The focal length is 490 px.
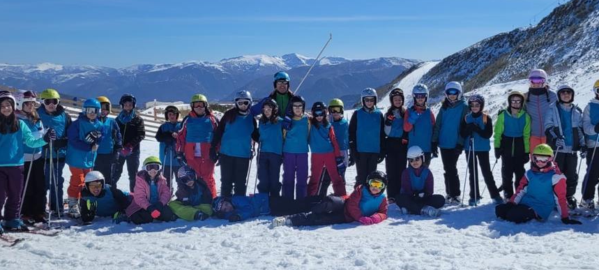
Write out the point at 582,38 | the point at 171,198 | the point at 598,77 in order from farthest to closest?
the point at 582,38
the point at 598,77
the point at 171,198

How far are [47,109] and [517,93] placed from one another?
7262mm

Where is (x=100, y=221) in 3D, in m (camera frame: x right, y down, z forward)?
(-3.03, 1.32, 7.71)

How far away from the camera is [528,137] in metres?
7.25

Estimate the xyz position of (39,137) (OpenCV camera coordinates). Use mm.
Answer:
(-3639, 30, 7175)

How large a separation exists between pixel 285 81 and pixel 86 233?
3805 millimetres

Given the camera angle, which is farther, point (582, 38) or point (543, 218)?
point (582, 38)

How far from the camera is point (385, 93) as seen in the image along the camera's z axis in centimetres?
7527

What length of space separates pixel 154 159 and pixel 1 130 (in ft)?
6.41

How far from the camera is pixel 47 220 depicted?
7.60 metres

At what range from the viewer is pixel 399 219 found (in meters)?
7.14

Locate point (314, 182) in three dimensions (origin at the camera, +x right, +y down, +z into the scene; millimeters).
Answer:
(268, 797, 8193)

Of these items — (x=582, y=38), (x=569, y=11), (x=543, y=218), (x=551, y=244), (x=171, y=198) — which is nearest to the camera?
(x=551, y=244)

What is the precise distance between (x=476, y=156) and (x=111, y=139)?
19.9ft

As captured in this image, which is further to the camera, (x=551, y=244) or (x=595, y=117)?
(x=595, y=117)

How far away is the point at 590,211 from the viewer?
6709 millimetres

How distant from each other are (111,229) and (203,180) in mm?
1635

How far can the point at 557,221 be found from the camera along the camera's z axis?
21.2ft

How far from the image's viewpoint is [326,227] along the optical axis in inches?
271

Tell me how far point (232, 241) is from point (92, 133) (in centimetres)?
312

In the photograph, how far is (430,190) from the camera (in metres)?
7.56

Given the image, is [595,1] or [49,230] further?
[595,1]

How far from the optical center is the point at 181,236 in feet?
21.8
